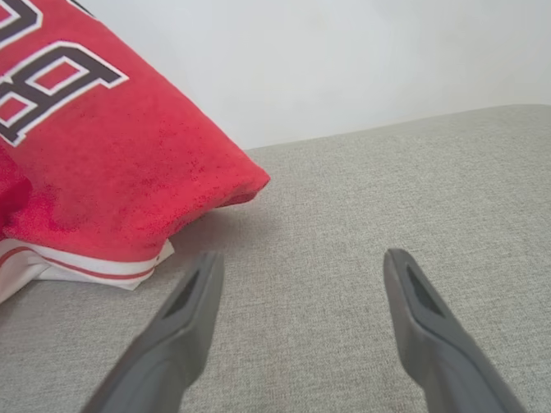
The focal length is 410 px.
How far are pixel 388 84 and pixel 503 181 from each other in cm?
32.4

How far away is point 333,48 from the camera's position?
1.788ft

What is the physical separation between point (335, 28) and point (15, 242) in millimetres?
447

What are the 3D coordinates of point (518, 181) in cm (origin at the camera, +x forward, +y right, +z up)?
(27.3, 17.4, 1.9)

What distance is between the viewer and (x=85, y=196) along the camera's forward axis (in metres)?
0.21

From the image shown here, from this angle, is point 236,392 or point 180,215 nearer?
point 236,392

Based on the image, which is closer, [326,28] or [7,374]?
[7,374]

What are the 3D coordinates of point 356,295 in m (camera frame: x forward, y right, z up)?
(0.205, 0.043, -0.047)

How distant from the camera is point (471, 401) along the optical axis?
61 millimetres

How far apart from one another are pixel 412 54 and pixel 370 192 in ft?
1.11

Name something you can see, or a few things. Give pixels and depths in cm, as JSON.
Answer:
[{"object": "garment", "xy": [39, 105], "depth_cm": 20.1}]

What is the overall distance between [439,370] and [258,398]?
0.12 m

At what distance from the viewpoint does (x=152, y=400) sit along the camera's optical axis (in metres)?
0.07

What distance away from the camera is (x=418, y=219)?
25.1 centimetres

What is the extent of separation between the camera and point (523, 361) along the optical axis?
0.16 meters

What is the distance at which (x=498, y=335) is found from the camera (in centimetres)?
16.8

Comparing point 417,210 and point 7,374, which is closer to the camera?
point 7,374

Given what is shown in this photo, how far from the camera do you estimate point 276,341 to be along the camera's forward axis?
0.624 ft
